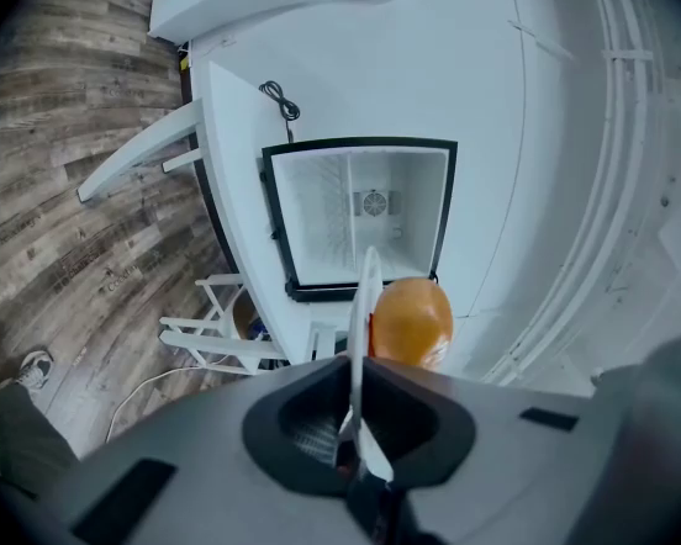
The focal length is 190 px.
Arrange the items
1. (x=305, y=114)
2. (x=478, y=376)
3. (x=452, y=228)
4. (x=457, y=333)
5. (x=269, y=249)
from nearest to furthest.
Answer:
(x=269, y=249) → (x=305, y=114) → (x=452, y=228) → (x=457, y=333) → (x=478, y=376)

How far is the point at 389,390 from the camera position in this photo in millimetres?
78

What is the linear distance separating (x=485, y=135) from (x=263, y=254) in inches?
51.61

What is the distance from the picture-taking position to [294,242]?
515mm

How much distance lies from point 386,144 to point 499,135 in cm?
106.8

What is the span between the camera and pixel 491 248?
46.99 inches

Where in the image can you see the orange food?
[411, 319]

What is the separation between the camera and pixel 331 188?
0.601 meters

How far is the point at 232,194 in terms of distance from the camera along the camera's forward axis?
312 millimetres

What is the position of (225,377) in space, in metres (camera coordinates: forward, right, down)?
(1.111, -0.817, 0.741)

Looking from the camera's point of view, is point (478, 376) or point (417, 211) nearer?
point (417, 211)

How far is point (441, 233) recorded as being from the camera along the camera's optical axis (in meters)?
0.468

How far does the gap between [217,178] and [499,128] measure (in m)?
1.406

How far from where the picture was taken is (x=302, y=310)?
73.6 cm

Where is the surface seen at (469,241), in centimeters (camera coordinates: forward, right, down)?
(117.1, 94.4, -22.9)

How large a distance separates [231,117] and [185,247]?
36.88 inches

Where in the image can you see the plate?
(363,319)

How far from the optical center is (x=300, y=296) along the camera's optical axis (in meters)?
0.568

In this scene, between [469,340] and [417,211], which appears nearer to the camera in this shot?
[417,211]
